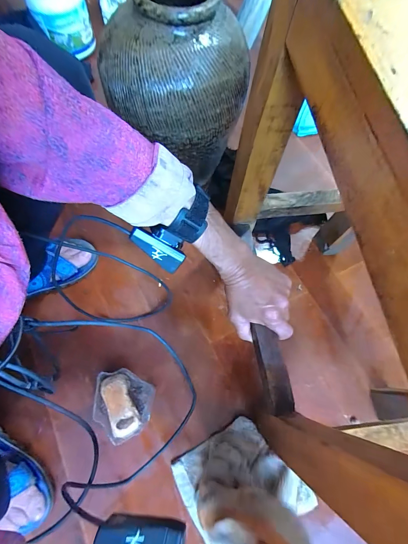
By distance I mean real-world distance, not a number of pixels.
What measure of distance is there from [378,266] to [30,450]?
0.552 meters

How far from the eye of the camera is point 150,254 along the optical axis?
1.070 feet

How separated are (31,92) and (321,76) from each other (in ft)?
0.616

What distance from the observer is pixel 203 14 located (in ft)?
1.112

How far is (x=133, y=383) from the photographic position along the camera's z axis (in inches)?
18.82

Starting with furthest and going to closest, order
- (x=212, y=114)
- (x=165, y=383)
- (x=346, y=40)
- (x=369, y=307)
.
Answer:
1. (x=369, y=307)
2. (x=165, y=383)
3. (x=212, y=114)
4. (x=346, y=40)

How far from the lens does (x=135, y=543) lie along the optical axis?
22.1cm

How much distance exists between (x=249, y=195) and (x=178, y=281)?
26.0 cm

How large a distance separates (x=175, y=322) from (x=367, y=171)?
44.4cm

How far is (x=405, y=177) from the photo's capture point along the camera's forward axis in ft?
0.352

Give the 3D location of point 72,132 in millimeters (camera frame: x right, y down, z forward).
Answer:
(-101, -107, 207)

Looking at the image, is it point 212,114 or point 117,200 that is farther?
point 212,114

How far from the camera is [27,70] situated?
18.3cm

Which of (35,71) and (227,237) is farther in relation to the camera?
(227,237)

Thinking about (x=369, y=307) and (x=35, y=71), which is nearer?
(x=35, y=71)

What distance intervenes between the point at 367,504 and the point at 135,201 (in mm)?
267

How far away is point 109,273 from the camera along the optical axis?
0.550m

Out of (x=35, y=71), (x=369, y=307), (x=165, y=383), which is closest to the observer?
(x=35, y=71)

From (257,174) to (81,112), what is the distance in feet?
0.630

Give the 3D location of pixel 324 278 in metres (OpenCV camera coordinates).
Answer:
(0.241, 0.013, 0.573)

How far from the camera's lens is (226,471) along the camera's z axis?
40.4 centimetres

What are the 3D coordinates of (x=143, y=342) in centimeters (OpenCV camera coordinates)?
(-11.1, 12.7, 50.3)

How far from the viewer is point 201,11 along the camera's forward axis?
33.2 centimetres
